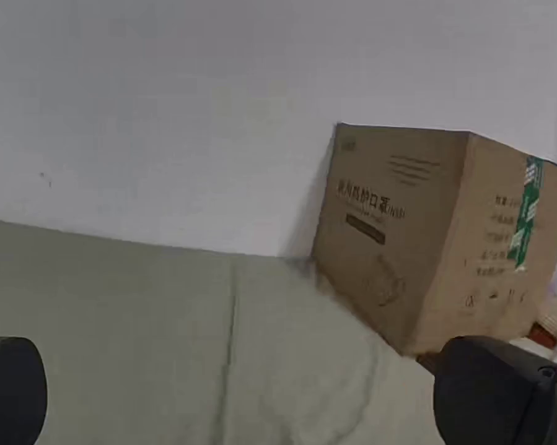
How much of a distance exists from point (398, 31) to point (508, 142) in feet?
2.421

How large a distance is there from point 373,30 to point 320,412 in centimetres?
115.3

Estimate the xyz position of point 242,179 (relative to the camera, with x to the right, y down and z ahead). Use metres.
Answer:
(-0.114, -0.138, 1.111)

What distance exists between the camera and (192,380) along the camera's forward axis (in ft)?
1.725

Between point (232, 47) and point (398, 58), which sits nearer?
point (232, 47)

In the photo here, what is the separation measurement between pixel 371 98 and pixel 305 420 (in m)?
1.027

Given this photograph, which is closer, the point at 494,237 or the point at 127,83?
the point at 494,237

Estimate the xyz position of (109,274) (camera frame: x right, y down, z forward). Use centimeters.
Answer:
(-41.0, 13.7, 79.5)

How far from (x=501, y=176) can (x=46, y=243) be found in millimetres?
1170

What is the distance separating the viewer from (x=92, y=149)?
94.6cm

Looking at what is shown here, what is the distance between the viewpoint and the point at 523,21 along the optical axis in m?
1.230

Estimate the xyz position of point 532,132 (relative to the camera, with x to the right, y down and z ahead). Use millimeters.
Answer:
(1239, -385, 1388)

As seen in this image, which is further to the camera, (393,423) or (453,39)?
(453,39)

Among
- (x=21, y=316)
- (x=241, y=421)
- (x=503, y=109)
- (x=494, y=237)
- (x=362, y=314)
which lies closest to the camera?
(x=241, y=421)

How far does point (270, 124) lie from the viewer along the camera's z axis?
1.087 metres

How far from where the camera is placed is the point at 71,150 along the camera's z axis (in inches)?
36.47

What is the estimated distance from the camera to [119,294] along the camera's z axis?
0.722 meters

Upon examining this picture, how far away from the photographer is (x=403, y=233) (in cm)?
80.3

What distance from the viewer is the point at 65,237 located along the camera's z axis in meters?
0.934

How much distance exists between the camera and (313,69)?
1074 mm

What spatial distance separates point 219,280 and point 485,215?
67.0 cm

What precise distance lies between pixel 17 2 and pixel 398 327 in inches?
55.70

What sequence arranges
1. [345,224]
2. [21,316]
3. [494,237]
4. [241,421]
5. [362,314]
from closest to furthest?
[241,421] < [21,316] < [494,237] < [362,314] < [345,224]
